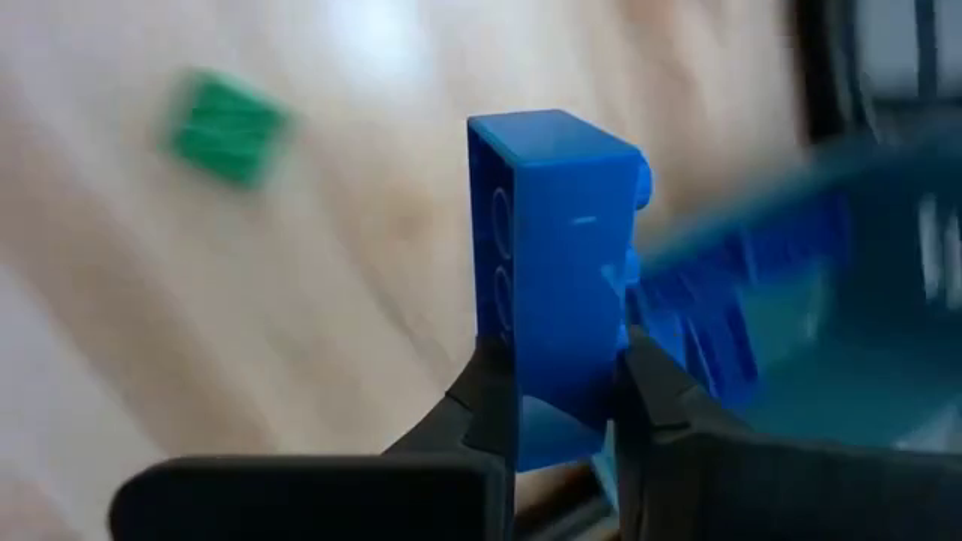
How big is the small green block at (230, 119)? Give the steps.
Actual size ≈ 3.0 cm
Endpoints: (209, 169), (244, 89)
Size in the image = √((244 - 209)² + (169 - 89)²) = 87 px
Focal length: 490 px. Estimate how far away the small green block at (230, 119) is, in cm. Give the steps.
Depth = focal length · actual size / size in the image = 490 · 3.0 / 87 = 16.9 cm
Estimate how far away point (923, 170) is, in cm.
21.6
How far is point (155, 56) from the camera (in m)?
0.171
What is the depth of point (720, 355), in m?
0.268
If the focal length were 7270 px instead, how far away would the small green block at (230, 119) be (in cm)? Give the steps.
Depth = focal length · actual size / size in the image = 7270 · 3.0 / 87 = 250.7 cm
